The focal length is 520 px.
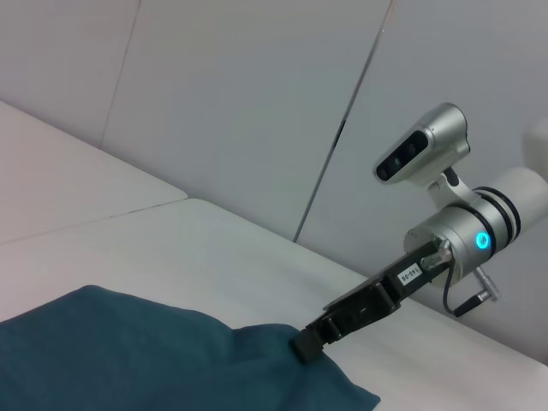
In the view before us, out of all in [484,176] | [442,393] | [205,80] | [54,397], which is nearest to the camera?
[54,397]

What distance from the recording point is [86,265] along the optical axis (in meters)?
0.52

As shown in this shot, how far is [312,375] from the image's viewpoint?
450 millimetres

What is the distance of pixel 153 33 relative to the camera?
0.86 metres

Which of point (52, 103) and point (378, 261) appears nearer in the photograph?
point (378, 261)

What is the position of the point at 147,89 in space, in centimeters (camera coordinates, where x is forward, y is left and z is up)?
(88.3, 20.3, 20.2)

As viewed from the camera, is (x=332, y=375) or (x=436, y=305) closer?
(x=332, y=375)

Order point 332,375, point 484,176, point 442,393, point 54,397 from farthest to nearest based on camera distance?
1. point 484,176
2. point 442,393
3. point 332,375
4. point 54,397

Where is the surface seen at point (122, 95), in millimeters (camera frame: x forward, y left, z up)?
(901, 251, 195)

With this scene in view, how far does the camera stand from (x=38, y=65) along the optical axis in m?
0.94

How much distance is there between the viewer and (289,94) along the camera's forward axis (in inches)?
31.70

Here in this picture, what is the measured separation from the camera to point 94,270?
51.3cm

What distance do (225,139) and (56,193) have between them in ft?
0.95

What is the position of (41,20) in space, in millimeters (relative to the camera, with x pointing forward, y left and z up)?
(924, 397, 330)

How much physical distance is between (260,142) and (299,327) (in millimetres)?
364

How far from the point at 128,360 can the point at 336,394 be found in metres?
0.17

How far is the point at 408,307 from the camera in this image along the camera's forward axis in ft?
2.44

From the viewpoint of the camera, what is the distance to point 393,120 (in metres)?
0.76

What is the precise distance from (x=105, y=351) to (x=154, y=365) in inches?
1.46

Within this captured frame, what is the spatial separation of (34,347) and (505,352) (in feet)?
1.99

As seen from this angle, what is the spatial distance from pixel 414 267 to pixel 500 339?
15.72 inches

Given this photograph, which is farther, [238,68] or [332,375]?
[238,68]

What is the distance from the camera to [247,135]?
839 mm
